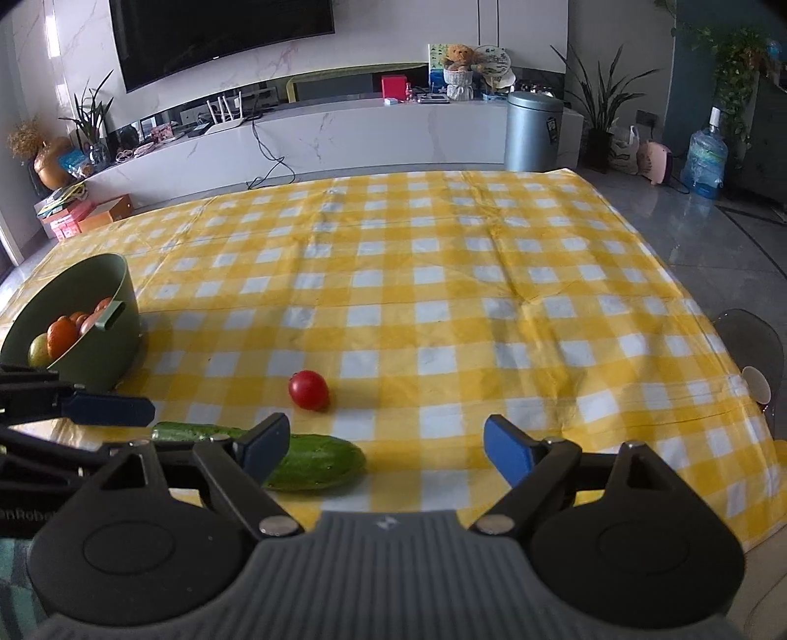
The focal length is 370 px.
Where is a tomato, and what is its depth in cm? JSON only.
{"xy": [309, 390], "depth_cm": 25.9}
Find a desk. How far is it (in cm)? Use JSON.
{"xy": [443, 276], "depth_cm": 36.7}
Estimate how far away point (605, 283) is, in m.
0.344
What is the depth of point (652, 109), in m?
1.485
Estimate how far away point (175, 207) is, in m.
0.578
